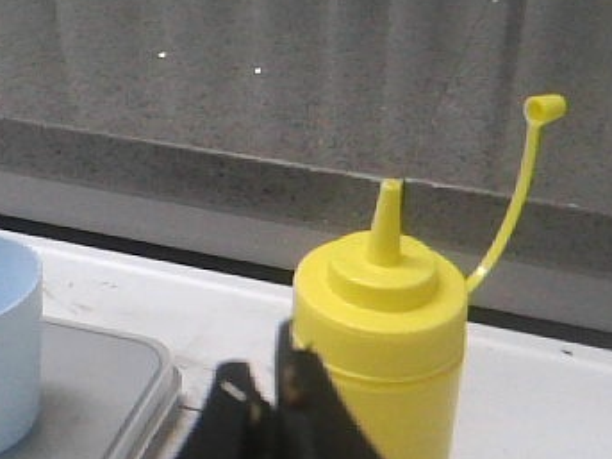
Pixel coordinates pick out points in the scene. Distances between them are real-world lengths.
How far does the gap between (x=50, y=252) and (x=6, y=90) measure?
0.13 metres

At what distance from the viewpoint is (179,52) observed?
2.428 feet

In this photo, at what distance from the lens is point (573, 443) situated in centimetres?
48.6

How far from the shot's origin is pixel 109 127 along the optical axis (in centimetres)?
59.4

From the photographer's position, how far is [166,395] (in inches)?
18.24

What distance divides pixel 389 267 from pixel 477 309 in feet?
0.95

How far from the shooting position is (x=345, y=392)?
0.30 m

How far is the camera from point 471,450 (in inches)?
18.75

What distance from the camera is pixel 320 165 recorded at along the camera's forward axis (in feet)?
1.82

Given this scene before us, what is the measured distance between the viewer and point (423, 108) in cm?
64.9

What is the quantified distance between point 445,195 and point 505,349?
10.3cm

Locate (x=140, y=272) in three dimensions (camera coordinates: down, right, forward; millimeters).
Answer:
(30, -116, 612)

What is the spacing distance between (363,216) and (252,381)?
0.46 meters

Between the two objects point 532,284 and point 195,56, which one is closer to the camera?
point 532,284

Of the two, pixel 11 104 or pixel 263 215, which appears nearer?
pixel 263 215

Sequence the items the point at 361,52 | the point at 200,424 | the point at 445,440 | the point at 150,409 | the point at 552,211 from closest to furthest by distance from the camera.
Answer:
the point at 200,424 < the point at 445,440 < the point at 150,409 < the point at 552,211 < the point at 361,52

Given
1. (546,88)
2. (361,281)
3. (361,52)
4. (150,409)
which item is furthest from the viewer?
(361,52)

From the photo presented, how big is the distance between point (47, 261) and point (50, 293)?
4.2cm

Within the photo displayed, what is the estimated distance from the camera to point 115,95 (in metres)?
0.65

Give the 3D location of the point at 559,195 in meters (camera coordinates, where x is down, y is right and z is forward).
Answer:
(-0.020, 0.149, 0.529)

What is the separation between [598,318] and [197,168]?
270mm

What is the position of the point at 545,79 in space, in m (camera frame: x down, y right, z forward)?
(-0.121, 0.191, 0.714)

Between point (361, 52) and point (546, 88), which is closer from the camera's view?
point (546, 88)
